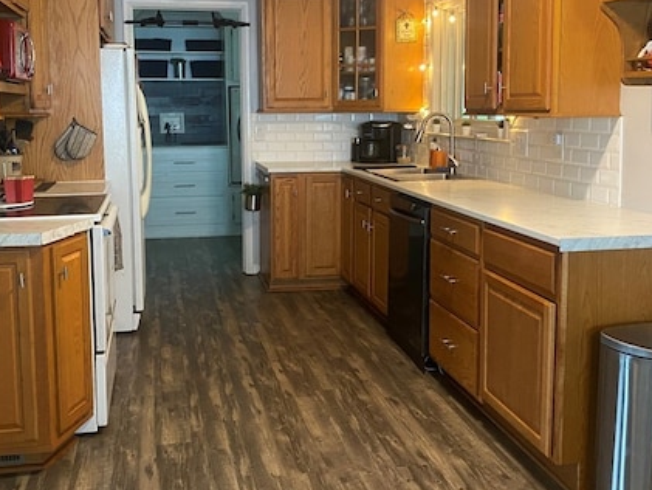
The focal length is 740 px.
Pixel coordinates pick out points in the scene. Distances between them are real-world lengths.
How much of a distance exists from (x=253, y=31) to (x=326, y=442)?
3.61m

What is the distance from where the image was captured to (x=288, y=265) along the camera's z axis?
5.39 m

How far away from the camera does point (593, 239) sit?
2.50 metres

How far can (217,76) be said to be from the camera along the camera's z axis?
7622 mm

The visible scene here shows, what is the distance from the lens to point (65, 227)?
2784 millimetres

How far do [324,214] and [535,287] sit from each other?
9.21ft

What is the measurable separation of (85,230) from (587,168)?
2.24m

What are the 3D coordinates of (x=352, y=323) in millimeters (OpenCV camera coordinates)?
(163, 489, 4706)

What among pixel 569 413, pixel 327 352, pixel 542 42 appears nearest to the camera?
pixel 569 413

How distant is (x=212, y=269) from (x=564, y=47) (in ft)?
12.4

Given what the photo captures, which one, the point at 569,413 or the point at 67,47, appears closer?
the point at 569,413

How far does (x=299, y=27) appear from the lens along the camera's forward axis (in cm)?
547

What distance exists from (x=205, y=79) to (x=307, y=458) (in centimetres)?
546

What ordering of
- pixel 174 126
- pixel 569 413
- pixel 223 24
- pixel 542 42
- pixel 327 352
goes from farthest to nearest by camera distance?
pixel 174 126 > pixel 223 24 > pixel 327 352 > pixel 542 42 > pixel 569 413

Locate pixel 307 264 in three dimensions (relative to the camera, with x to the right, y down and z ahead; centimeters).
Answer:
(-14, 14, 541)

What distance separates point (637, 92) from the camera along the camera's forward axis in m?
3.05

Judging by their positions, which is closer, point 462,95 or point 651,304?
point 651,304

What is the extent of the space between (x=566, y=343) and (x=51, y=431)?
1877mm

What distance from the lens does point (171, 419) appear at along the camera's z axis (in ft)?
10.8

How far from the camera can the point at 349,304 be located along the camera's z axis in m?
5.13

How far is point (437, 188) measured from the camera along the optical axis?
400 cm

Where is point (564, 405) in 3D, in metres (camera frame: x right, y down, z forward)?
(0.81, 0.54, 2.58)

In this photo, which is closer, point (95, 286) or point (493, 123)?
point (95, 286)
